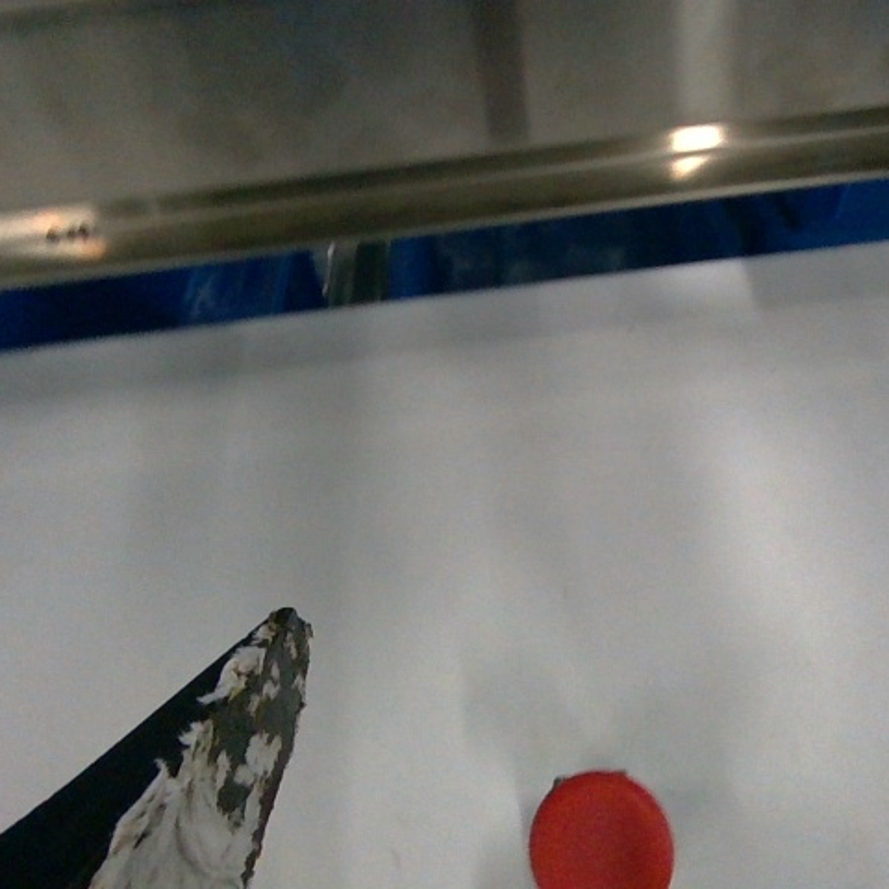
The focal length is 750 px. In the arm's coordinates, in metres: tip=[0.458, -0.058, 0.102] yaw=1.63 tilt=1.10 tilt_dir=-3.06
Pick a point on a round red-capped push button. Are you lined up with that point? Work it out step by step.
Round red-capped push button: pixel (599, 836)
Going straight down, the gripper lands at: (618, 777)
Gap right in the picture ~ -0.006 m
Gap up in the picture ~ -0.014 m
Picture right, in the arm's axes = (cos(yaw), sin(yaw)) = (cos(1.63), sin(1.63)) = (-0.059, 0.998)
Picture up, in the arm's axes = (-sin(yaw), cos(yaw)) = (-0.998, -0.059)
Move = gap right * picture right + gap up * picture up = -0.006 * (-0.059, 0.998) + (-0.014) * (-0.998, -0.059) = (0.014, -0.005) m
Target = tip + move = (0.458, -0.058) + (0.014, -0.005) = (0.472, -0.063) m
Distance to move = sqrt(0.014**2 + (-0.005)**2) = 0.015 m
Lined up (within 0.02 m)? 0.015 < 0.02, so yes
